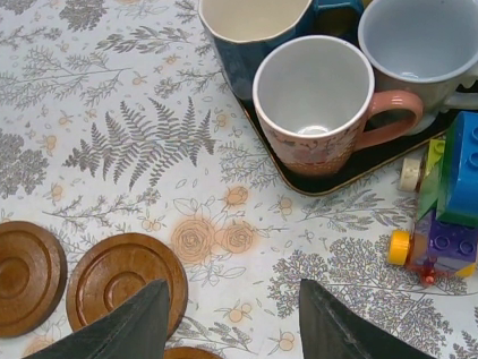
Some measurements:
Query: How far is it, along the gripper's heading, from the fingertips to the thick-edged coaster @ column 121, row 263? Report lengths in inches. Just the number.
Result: 5.9
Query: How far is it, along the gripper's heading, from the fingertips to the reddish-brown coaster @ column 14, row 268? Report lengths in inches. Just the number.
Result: 6.2
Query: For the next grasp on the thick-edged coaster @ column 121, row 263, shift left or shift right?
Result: left
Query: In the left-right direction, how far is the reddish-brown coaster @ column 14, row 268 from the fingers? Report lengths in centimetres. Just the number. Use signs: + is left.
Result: 20.9
